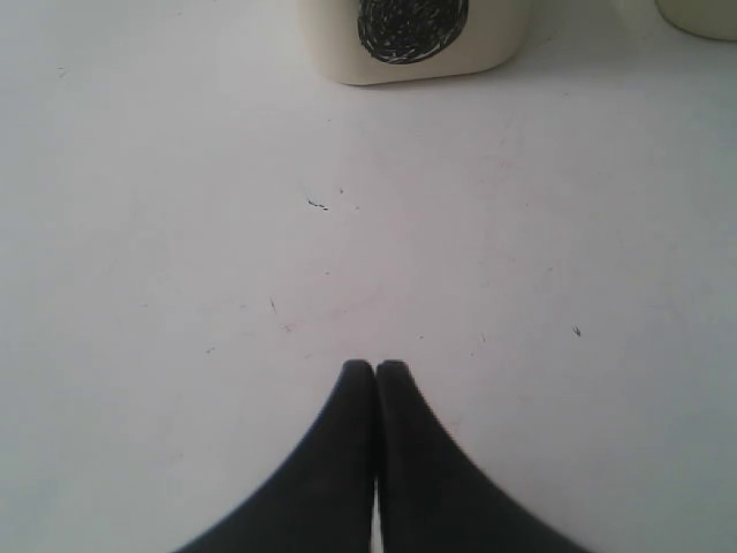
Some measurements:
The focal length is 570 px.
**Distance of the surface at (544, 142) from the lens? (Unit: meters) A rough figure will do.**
Approx. 0.33 meters

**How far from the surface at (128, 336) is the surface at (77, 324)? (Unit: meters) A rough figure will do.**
Approx. 0.03 meters

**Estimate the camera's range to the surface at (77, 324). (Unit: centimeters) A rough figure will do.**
Approx. 26 centimeters

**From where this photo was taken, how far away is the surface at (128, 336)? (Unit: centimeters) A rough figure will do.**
Approx. 26 centimeters

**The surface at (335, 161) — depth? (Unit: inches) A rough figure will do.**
Approx. 13 inches

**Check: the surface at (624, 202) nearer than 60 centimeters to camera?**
Yep

